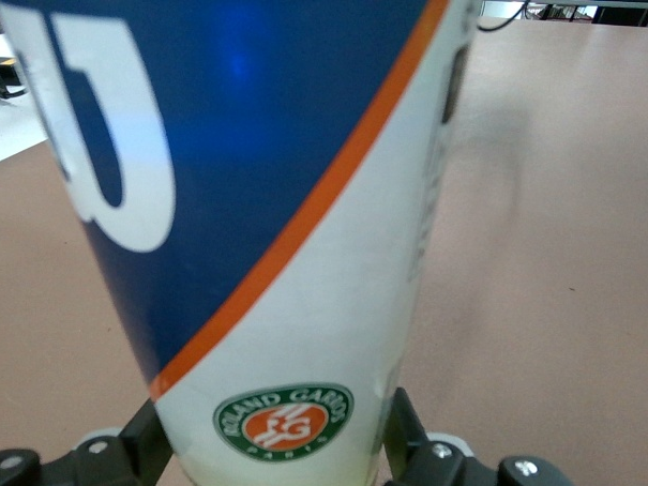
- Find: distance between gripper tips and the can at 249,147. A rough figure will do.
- 13 centimeters
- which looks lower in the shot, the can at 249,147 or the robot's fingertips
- the robot's fingertips
